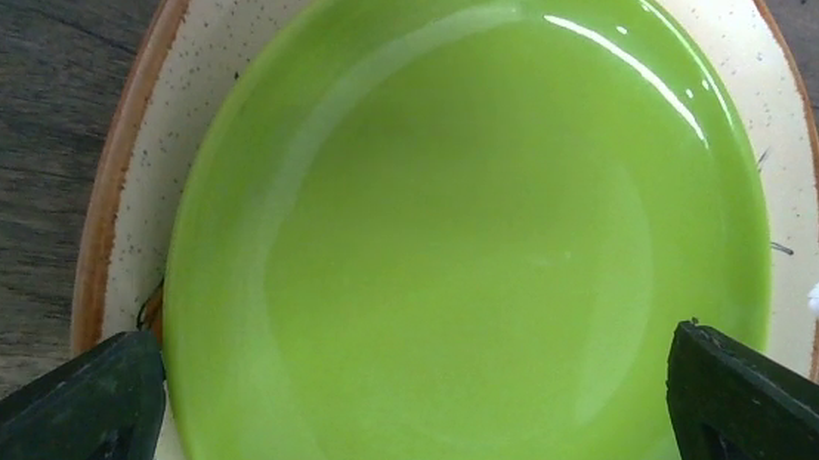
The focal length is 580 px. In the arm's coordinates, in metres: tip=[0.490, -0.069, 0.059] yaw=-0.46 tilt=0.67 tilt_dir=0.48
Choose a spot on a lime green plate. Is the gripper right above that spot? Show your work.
Lime green plate: at (469, 191)
Going straight down, the gripper lands at: (346, 325)
Gap right in the picture ~ 0.031 m
Gap up in the picture ~ 0.030 m
Picture right, in the arm's axes = (cos(yaw), sin(yaw)) = (cos(-0.46), sin(-0.46)) = (0.896, -0.444)
Picture up, in the arm's axes = (-sin(yaw), cos(yaw)) = (0.444, 0.896)
Move = gap right * picture right + gap up * picture up = 0.031 * (0.896, -0.444) + 0.030 * (0.444, 0.896) = (0.041, 0.013) m
Goal = tip + move = (0.490, -0.069) + (0.041, 0.013) = (0.531, -0.056) m
Length of the move = sqrt(0.041**2 + 0.013**2) = 0.043 m
Lined up (within 0.02 m)? 0.043 >= 0.02, so no
